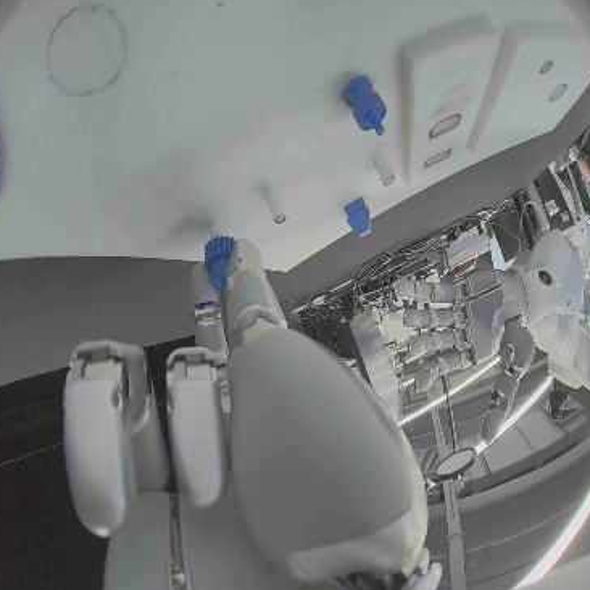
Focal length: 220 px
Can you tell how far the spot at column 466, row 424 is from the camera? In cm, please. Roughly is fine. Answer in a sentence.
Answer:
The spot at column 466, row 424 sits about 313 cm away.
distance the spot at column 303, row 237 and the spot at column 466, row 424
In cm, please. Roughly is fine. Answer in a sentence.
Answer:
It comes to 487 cm.
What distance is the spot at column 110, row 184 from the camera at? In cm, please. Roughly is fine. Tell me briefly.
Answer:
Roughly 7 cm.
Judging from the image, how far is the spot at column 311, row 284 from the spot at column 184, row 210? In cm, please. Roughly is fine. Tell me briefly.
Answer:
Looks like 36 cm.
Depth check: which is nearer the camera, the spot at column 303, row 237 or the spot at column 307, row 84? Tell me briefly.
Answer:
The spot at column 307, row 84, it seems.
